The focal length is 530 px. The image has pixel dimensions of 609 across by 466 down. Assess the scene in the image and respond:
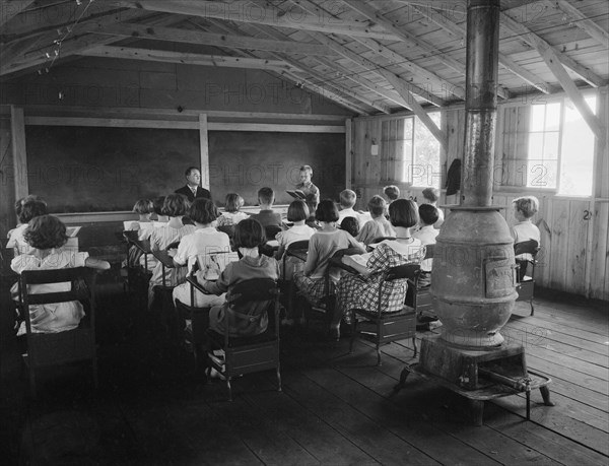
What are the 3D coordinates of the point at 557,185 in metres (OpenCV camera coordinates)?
(3.24, -0.61, 6.75)

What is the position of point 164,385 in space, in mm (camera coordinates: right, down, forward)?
(-983, 1073, 3715)

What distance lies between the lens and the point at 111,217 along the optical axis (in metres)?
8.99

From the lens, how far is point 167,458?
279cm

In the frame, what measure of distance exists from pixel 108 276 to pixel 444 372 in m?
5.32

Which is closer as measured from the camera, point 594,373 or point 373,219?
point 594,373

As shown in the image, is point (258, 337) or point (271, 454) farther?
point (258, 337)

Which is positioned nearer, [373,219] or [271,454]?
[271,454]

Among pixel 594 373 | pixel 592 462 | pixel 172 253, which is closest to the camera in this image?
pixel 592 462

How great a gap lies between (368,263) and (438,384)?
1038 millimetres

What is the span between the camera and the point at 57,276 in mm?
3328

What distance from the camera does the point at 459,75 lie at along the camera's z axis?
7.39 m

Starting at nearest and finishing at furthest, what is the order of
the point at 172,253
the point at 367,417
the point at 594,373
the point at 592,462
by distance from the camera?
the point at 592,462 < the point at 367,417 < the point at 594,373 < the point at 172,253

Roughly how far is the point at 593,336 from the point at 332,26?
441cm

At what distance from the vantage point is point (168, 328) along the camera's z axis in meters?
4.89

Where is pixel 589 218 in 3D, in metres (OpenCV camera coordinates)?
(3.42, -0.17, 6.33)

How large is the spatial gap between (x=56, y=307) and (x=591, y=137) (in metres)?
6.17

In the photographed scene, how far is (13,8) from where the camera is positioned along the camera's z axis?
3396mm

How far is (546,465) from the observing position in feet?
9.11

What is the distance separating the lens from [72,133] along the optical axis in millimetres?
8609

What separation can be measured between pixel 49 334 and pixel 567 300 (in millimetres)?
5639

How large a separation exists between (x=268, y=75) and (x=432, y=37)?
4212mm

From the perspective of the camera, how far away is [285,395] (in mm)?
3607
